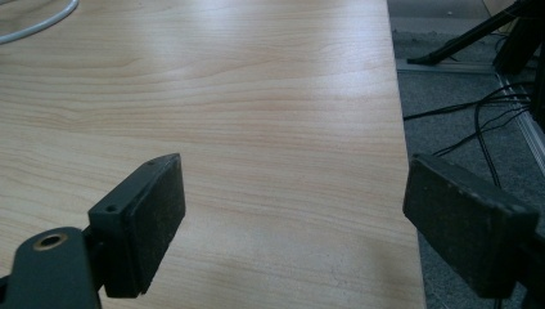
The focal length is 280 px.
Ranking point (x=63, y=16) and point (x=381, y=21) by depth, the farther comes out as point (x=63, y=16).
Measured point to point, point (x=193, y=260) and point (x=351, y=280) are 6.8 centimetres apart.
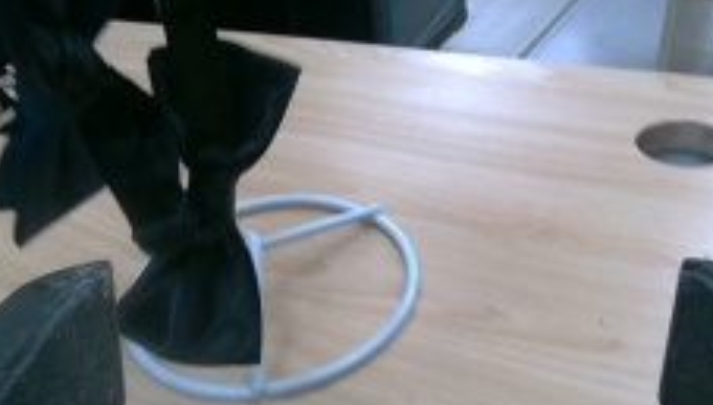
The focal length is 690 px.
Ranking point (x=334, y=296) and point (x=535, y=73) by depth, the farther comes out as point (x=535, y=73).
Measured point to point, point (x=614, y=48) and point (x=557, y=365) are 189.6 centimetres apart.
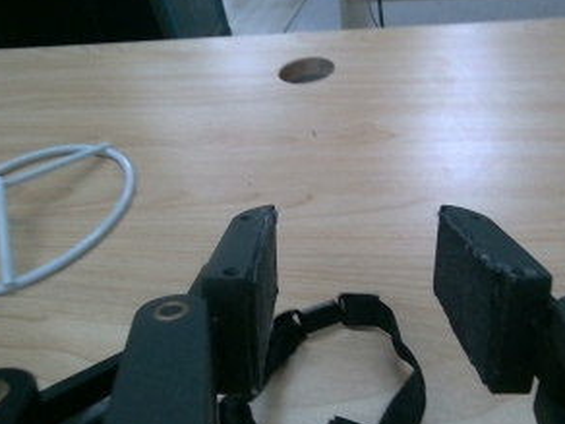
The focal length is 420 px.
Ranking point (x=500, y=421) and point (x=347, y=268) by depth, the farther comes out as point (x=347, y=268).
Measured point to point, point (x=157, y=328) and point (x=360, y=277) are 14.6 centimetres apart.
